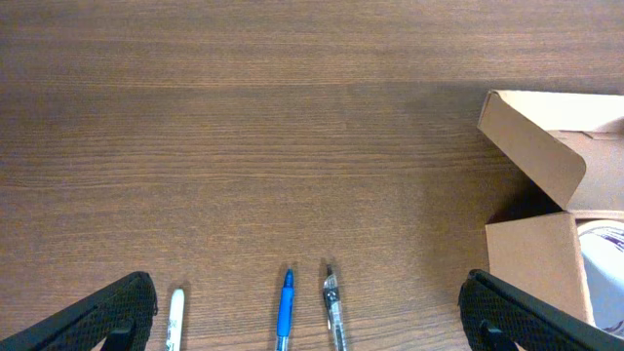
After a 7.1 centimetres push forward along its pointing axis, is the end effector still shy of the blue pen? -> yes
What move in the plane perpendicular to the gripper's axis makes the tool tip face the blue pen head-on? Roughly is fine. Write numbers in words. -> left two centimetres and down sixteen centimetres
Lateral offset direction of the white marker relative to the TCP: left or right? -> left
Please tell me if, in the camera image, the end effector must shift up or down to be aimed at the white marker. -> down
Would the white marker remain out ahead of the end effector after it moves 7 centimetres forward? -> yes
